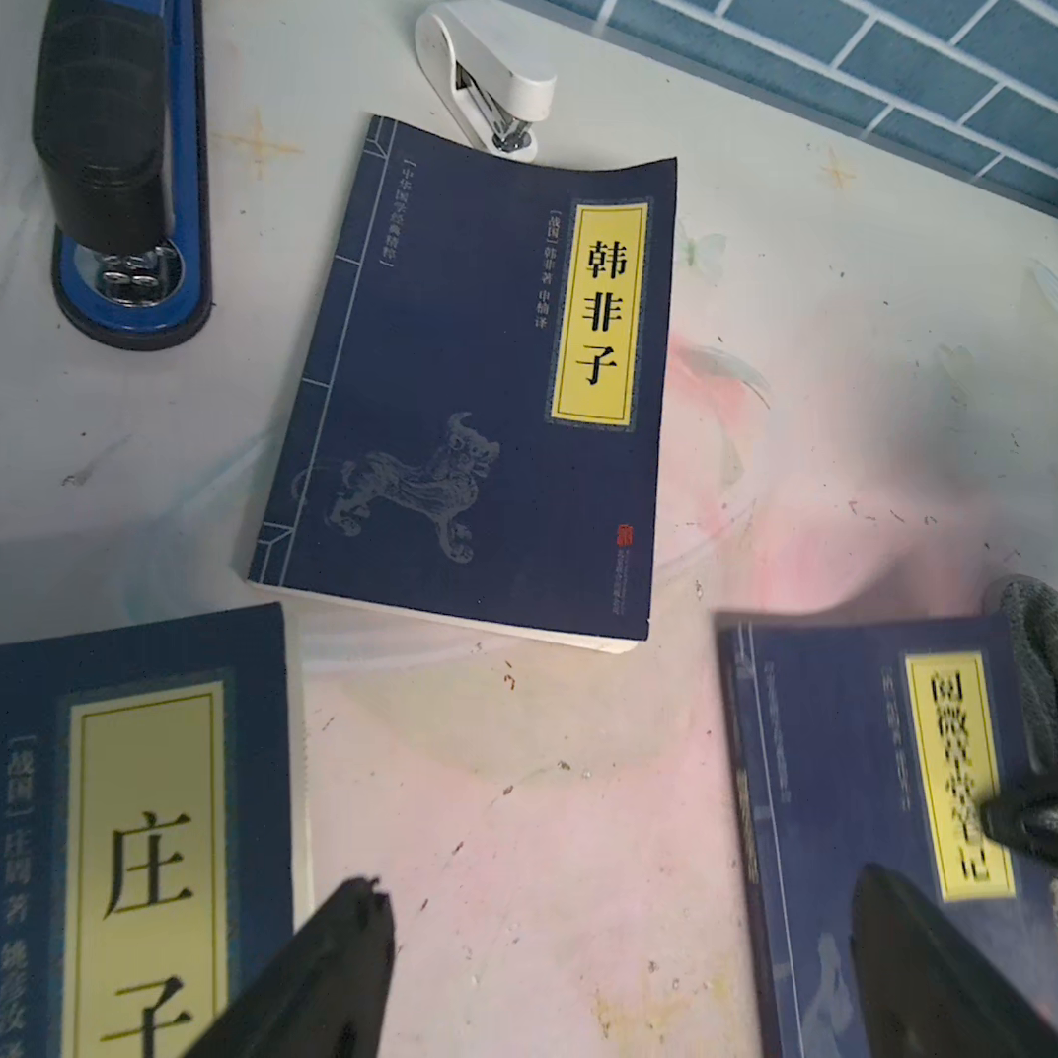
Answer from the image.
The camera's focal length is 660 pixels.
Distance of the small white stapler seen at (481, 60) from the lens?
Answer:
The depth is 26.6 centimeters.
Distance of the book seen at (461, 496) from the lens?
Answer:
The depth is 23.3 centimeters.
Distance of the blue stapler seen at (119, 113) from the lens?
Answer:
The depth is 17.1 centimeters.
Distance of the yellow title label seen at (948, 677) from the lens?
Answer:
The depth is 28.2 centimeters.
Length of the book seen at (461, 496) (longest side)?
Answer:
Roughly 18.1 centimeters at its longest.
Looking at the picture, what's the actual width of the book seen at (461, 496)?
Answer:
It's about 12.6 centimeters across.
